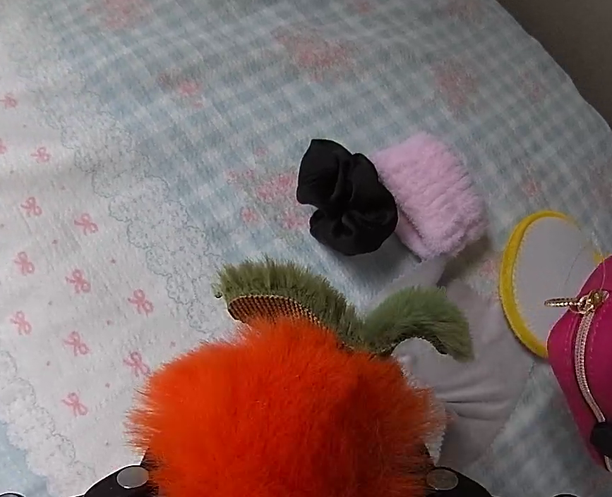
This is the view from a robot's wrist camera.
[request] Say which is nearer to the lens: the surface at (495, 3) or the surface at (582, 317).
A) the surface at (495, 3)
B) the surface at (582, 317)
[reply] B
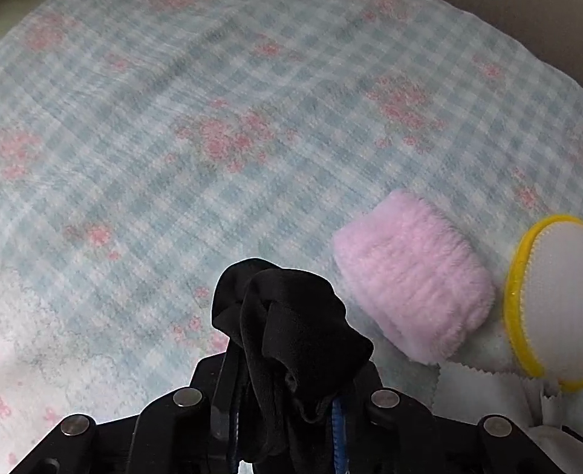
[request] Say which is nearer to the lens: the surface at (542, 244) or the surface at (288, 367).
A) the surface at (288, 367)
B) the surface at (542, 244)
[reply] A
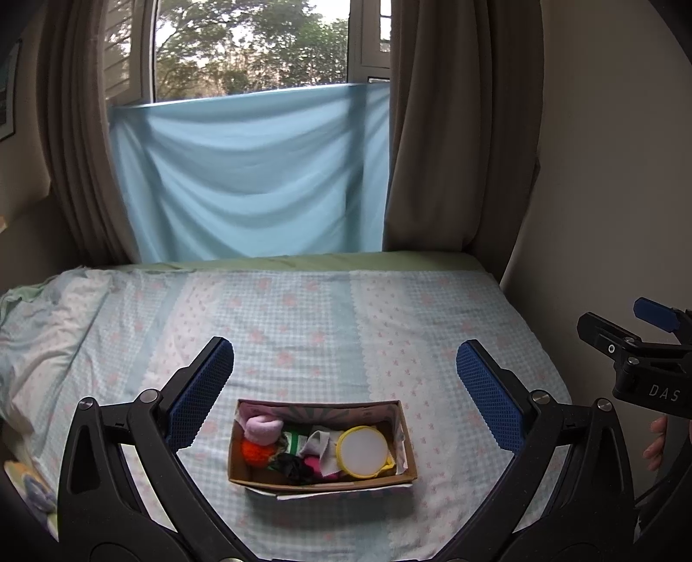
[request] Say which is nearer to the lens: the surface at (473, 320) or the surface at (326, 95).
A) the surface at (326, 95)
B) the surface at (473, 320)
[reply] B
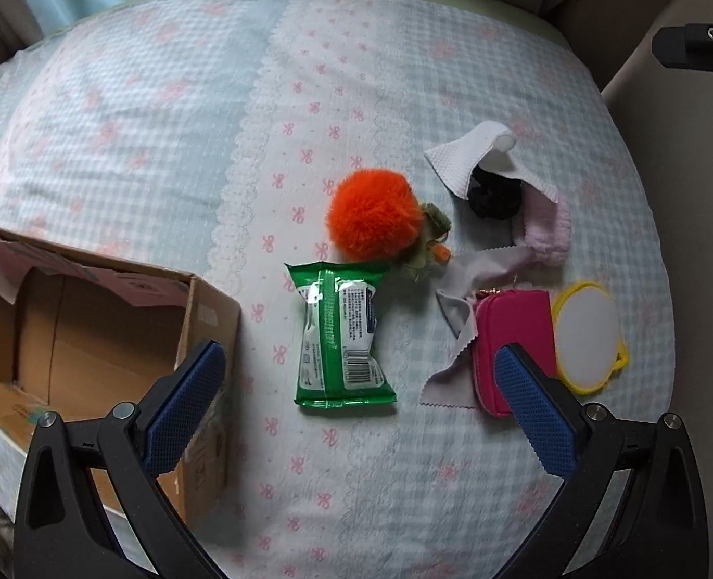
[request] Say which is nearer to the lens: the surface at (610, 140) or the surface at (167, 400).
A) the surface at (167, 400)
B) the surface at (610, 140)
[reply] A
